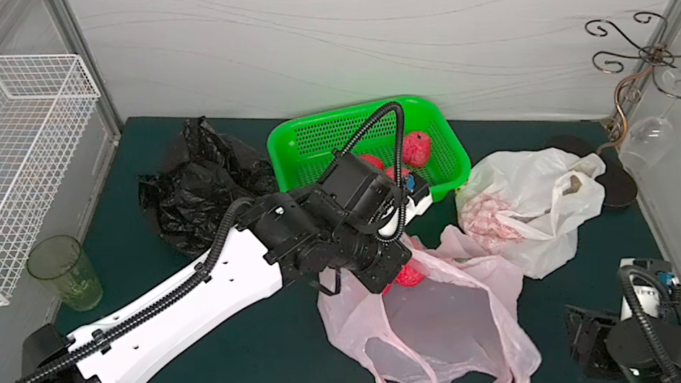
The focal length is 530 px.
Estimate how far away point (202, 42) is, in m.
1.094
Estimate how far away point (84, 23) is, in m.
1.061
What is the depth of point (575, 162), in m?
1.064
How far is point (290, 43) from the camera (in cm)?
110.5
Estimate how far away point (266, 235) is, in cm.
50.2
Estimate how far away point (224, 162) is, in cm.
99.9
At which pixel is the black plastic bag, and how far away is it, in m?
(191, 196), 0.977 m
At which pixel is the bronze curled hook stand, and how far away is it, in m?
(650, 43), 1.097 m
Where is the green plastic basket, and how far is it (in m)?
(306, 147), 1.158 m
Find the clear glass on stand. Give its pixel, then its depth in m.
(650, 136), 0.896 m
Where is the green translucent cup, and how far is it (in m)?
(58, 258), 0.855 m
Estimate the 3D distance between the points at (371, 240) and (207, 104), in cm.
72.9
